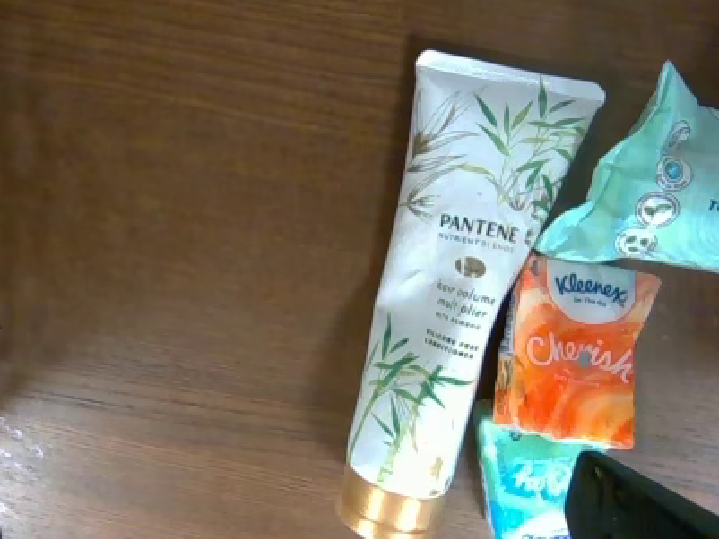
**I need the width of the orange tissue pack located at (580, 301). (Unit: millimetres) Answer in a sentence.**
The real-world width of the orange tissue pack located at (580, 301) is close to 50 mm.

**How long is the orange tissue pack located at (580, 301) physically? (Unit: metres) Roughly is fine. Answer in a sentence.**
Tip to tip, the orange tissue pack located at (580, 301) measures about 0.07 m.

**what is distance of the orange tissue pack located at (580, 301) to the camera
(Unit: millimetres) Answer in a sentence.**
From the viewpoint of this photo, the orange tissue pack located at (580, 301) is 239 mm away.

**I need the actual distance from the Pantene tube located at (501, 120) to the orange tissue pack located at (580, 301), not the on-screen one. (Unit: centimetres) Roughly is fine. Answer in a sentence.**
The actual distance between the Pantene tube located at (501, 120) and the orange tissue pack located at (580, 301) is close to 8 cm.

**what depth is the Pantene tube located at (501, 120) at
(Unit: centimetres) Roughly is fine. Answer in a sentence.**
In camera coordinates, the Pantene tube located at (501, 120) has a depth of 23 cm.

